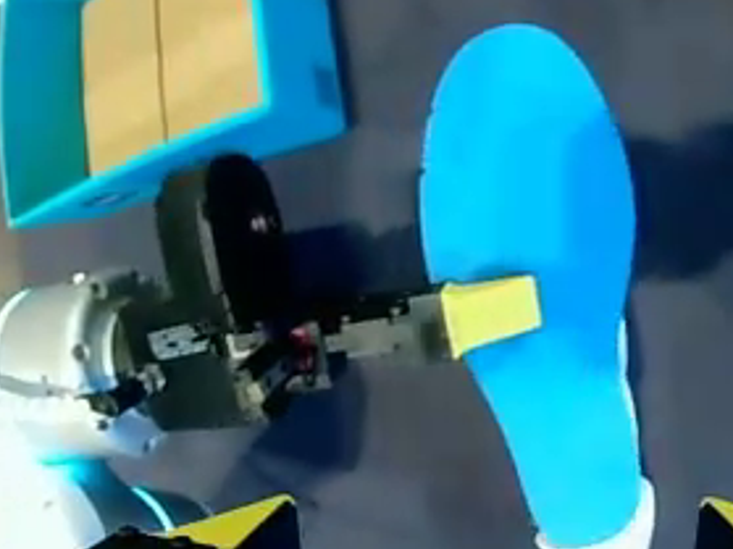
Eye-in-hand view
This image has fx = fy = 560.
Tell me the distance from the camera to the insole at (534, 266). (Unit: mm) 215 mm
Which is the closer of the two, the surface at (610, 190) or the surface at (663, 503)? the surface at (610, 190)
Next, the distance between the insole at (534, 266) and the surface at (285, 130). (Unit: mm) 300 mm
Who is nearer to the camera, the surface at (500, 505) or the surface at (216, 237)? the surface at (216, 237)
